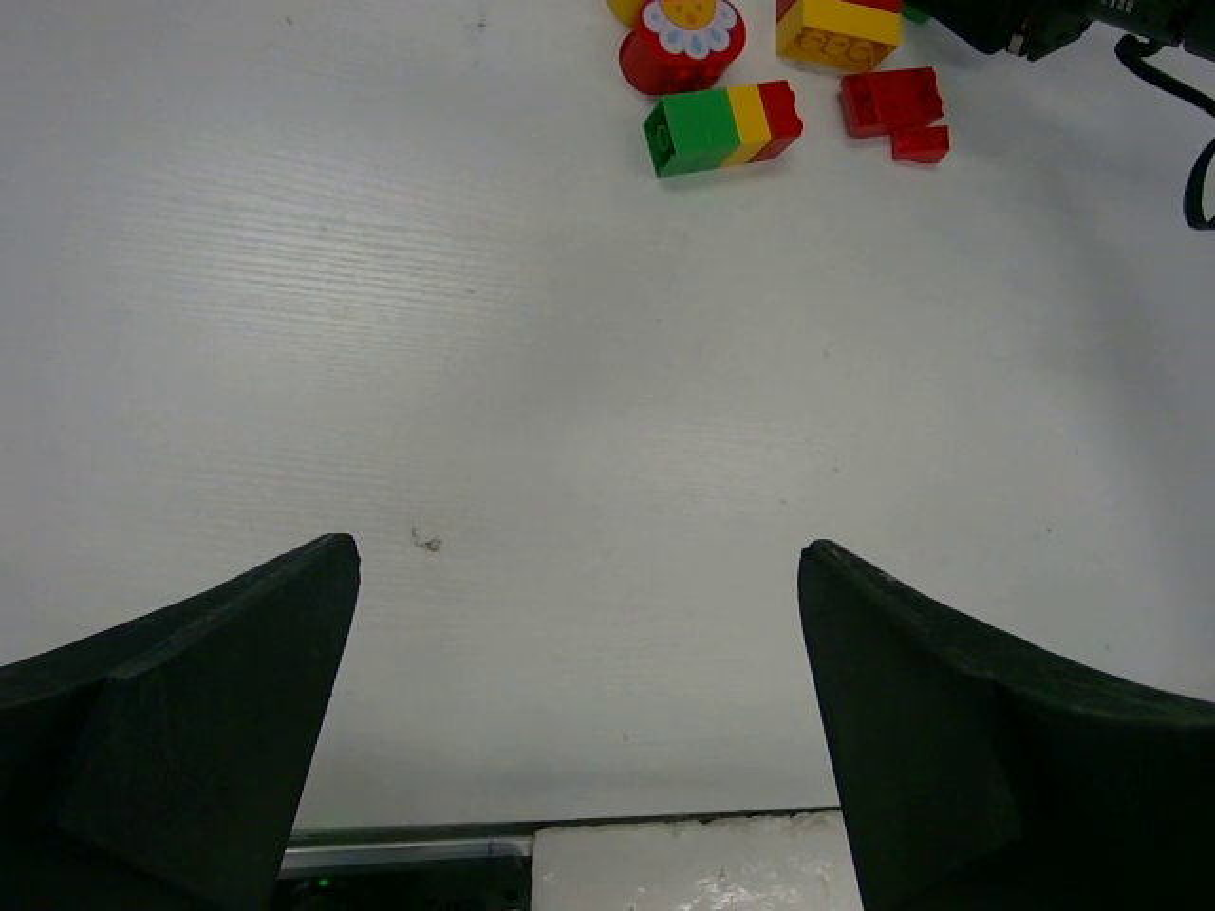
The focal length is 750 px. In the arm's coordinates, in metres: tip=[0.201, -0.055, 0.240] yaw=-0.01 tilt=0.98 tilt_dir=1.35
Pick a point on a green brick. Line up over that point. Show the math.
Green brick: pixel (690, 128)
Spot straight below the gripper: (455, 531)
Offset right in the picture ≈ 0.114 m
Offset up in the picture ≈ 0.208 m
Picture right, in the arm's axes = (cos(yaw), sin(yaw)) = (cos(-0.01), sin(-0.01)) = (1.000, -0.010)
Picture up, in the arm's axes = (-sin(yaw), cos(yaw)) = (0.010, 1.000)
Move = offset right × picture right + offset up × picture up = 0.114 × (1.000, -0.010) + 0.208 × (0.010, 1.000) = (0.116, 0.207) m
Target = tip + move = (0.201, -0.055) + (0.116, 0.207) = (0.317, 0.152) m
Length of the move = √(0.116² + 0.207²) = 0.237 m
Lined up to begin with (within 0.02 m)? 0.237 ≥ 0.02, so no
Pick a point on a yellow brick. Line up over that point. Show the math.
Yellow brick: pixel (745, 95)
Spot straight below the gripper: (455, 531)
Offset right in the picture ≈ 0.146 m
Offset up in the picture ≈ 0.230 m
Picture right, in the arm's axes = (cos(yaw), sin(yaw)) = (cos(-0.01), sin(-0.01)) = (1.000, -0.010)
Picture up, in the arm's axes = (-sin(yaw), cos(yaw)) = (0.010, 1.000)
Move = offset right × picture right + offset up × picture up = 0.146 × (1.000, -0.010) + 0.230 × (0.010, 1.000) = (0.148, 0.229) m
Target = tip + move = (0.201, -0.055) + (0.148, 0.229) = (0.349, 0.174) m
Length of the move = √(0.148² + 0.229²) = 0.273 m
Lined up to begin with (within 0.02 m)? 0.273 ≥ 0.02, so no
